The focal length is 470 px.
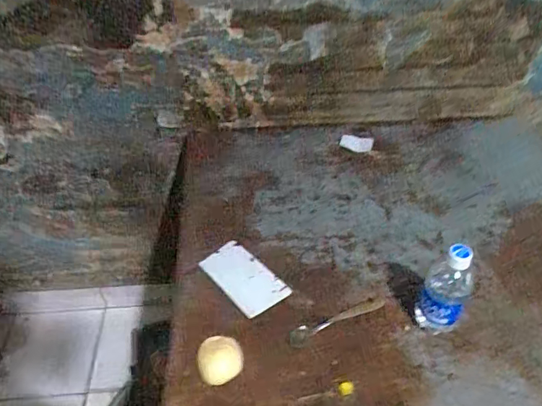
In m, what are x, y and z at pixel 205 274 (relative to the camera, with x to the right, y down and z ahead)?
(-0.109, 0.120, 0.787)

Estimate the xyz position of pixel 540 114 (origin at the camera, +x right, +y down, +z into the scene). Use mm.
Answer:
(643, -212, 1119)

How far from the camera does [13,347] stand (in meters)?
1.573

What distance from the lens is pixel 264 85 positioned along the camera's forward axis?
103.6 centimetres

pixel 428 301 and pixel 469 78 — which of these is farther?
pixel 469 78

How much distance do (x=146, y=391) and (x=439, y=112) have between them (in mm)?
1101

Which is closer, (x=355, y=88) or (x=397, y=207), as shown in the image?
(x=397, y=207)

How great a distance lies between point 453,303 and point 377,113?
0.560m

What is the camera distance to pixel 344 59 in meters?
0.974

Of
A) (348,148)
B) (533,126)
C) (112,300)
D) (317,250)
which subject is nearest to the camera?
(317,250)

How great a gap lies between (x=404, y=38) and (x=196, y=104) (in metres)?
0.468

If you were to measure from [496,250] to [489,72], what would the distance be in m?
0.424

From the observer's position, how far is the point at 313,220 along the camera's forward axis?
0.888 m

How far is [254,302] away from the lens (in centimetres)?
75.3

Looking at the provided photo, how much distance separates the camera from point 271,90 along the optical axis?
104.3 cm

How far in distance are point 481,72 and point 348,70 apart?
29.1 cm

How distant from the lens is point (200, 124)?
113.1cm

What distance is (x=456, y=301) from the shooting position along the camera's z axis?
0.661 metres

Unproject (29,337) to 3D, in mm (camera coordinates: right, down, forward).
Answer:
(-820, 457, 1591)

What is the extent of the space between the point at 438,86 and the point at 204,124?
0.540 meters

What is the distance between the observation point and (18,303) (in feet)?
5.337

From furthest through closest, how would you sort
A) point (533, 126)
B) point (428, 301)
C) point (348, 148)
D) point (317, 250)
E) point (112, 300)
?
point (112, 300), point (533, 126), point (348, 148), point (317, 250), point (428, 301)
